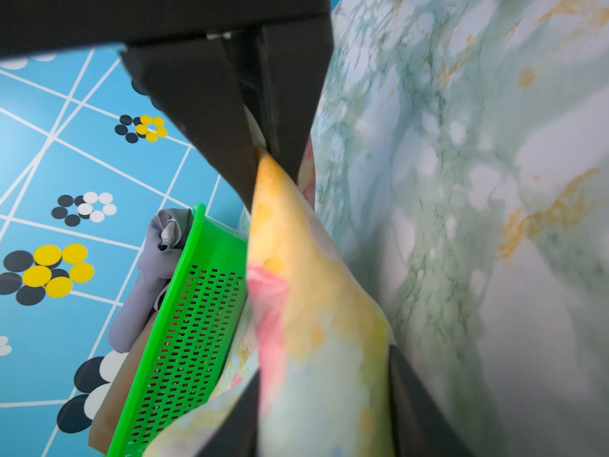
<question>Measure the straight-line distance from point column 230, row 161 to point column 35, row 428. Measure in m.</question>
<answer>Roughly 0.660 m</answer>
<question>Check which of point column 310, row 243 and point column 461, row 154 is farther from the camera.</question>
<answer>Point column 461, row 154</answer>
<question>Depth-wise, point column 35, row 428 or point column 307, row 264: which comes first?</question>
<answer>Point column 307, row 264</answer>
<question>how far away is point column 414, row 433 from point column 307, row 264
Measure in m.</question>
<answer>Roughly 0.049 m</answer>
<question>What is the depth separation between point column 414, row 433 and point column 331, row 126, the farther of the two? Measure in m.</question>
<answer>Roughly 0.224 m</answer>
